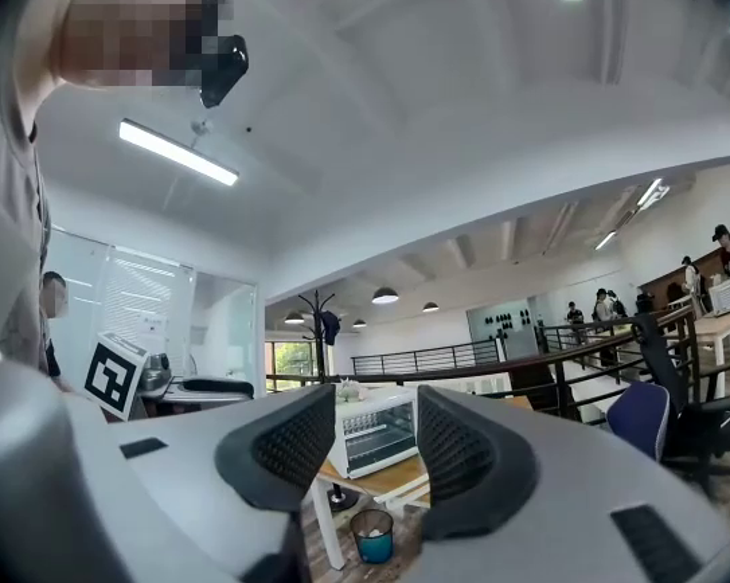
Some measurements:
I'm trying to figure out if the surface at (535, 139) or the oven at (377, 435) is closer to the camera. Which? The oven at (377, 435).
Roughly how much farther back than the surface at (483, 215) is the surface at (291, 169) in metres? 1.10 m.
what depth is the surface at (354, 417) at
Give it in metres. 0.65 m.
